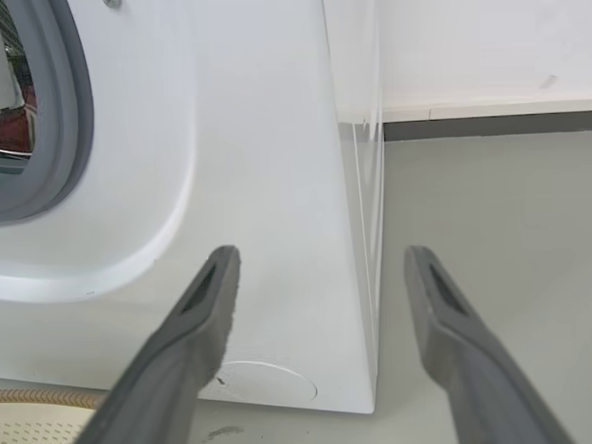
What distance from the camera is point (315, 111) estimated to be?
8.20 inches

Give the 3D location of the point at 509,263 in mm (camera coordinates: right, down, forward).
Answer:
(318, 61, 609)

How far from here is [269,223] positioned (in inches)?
10.62

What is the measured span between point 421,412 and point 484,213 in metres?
0.368

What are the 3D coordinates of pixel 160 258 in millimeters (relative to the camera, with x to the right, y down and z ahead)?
(-101, 27, 315)

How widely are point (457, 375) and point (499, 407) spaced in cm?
1.1

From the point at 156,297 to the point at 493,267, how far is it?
1.593ft

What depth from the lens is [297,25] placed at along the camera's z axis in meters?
0.182

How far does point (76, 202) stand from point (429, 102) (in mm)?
715

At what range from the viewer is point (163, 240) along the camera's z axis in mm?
307

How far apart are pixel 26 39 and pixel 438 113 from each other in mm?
762

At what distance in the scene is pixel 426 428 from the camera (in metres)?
0.463

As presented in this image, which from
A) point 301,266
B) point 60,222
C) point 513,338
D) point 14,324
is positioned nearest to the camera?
point 301,266

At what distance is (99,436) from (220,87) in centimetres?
17.6

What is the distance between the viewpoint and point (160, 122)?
0.252 m

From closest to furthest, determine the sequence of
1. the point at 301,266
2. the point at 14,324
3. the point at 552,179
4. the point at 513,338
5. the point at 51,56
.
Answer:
the point at 51,56
the point at 301,266
the point at 14,324
the point at 513,338
the point at 552,179

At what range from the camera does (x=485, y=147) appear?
0.826 metres

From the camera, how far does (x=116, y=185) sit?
0.987 ft

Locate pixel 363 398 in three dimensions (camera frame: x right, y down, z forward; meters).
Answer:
(0.072, 0.189, 0.438)

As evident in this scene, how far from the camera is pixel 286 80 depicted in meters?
0.200

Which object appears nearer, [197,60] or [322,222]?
[197,60]

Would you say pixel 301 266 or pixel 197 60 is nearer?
pixel 197 60

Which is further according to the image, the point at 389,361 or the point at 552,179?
the point at 552,179
